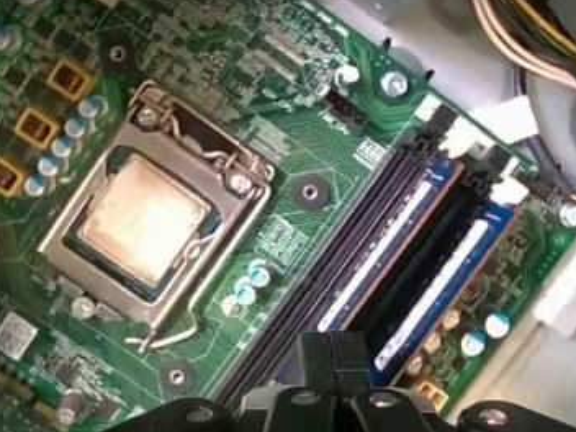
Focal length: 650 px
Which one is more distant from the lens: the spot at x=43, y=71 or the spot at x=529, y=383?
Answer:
The spot at x=529, y=383
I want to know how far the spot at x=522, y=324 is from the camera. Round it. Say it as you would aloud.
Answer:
Twenty-three centimetres
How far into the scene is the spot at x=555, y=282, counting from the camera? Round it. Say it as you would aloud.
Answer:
Twenty-two centimetres
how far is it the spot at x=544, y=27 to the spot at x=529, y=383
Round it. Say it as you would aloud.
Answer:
Thirteen centimetres
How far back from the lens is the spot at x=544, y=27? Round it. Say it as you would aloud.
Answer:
Twenty centimetres
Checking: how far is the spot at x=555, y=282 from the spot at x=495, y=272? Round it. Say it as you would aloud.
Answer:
Three centimetres
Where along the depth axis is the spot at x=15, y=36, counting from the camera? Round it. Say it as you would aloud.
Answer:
Twenty centimetres
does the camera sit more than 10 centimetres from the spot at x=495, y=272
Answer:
Yes
